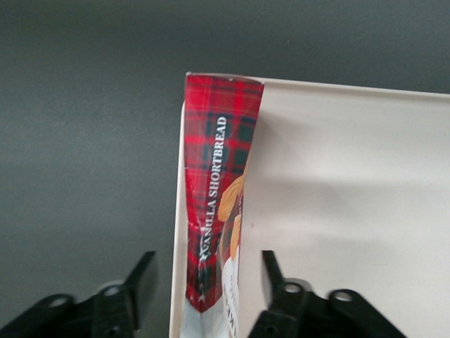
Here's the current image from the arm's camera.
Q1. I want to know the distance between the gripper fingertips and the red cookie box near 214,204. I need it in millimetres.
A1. approx 45 mm

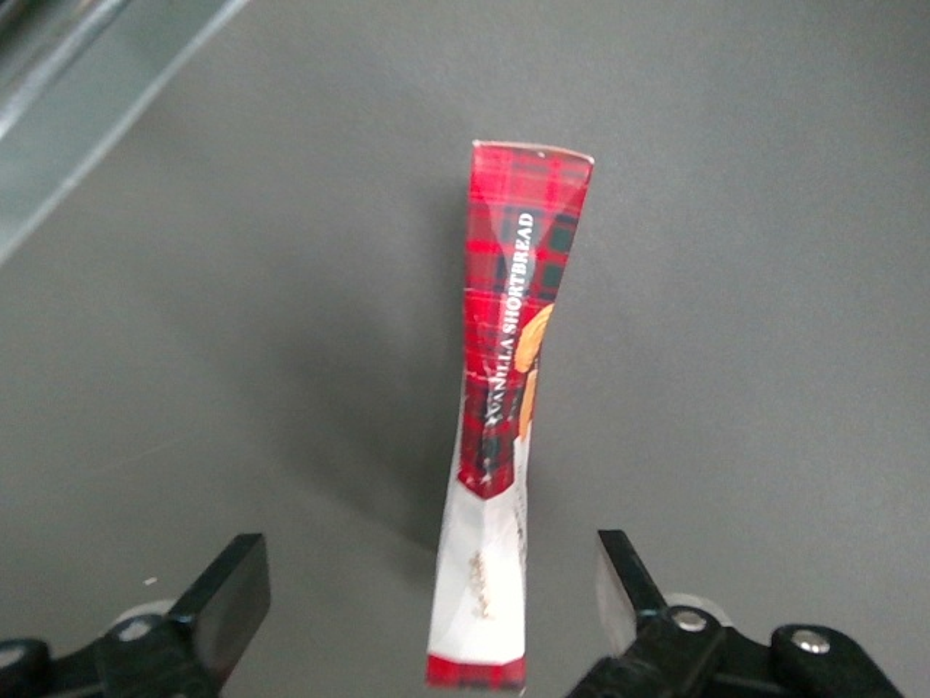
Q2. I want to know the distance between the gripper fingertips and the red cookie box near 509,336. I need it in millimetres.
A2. approx 72 mm

